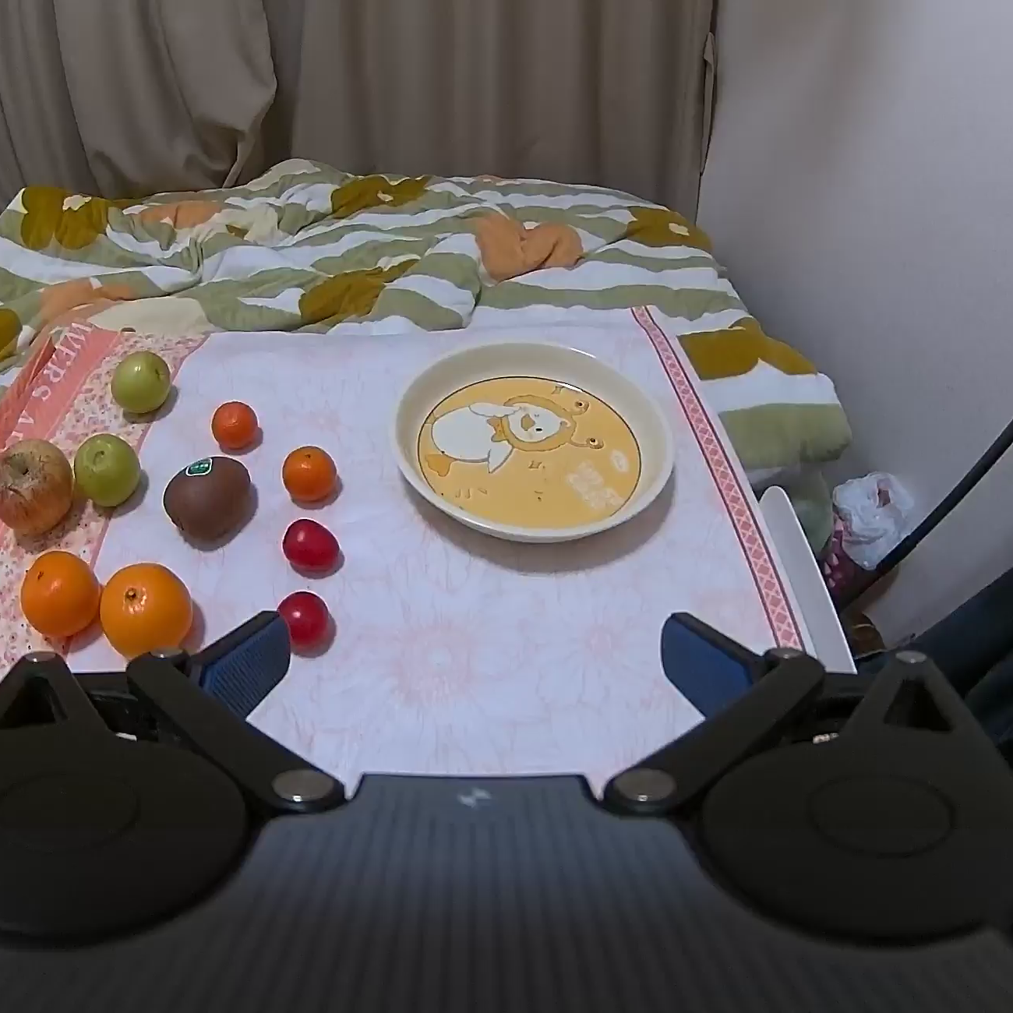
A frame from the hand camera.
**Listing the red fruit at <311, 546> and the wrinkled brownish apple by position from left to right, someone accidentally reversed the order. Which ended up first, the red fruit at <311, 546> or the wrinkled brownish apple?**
the red fruit

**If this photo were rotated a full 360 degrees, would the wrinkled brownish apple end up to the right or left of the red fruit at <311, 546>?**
left

